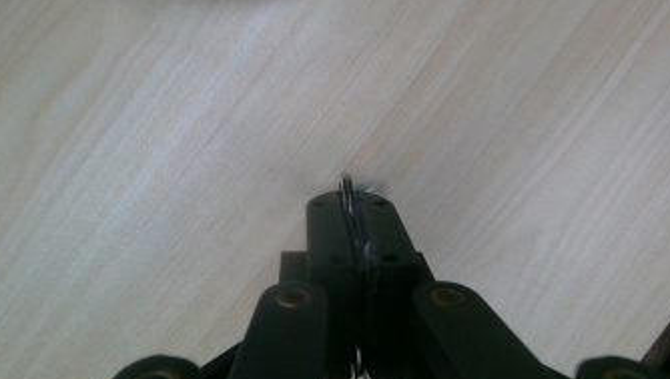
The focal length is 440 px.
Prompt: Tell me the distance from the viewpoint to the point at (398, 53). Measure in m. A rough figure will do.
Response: 0.17 m

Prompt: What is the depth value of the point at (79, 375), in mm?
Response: 152 mm

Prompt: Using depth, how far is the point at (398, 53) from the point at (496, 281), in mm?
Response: 96 mm

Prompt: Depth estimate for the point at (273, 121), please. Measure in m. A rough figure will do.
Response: 0.16 m

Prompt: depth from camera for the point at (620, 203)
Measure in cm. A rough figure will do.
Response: 18 cm

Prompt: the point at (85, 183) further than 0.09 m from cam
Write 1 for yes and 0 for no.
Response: 1

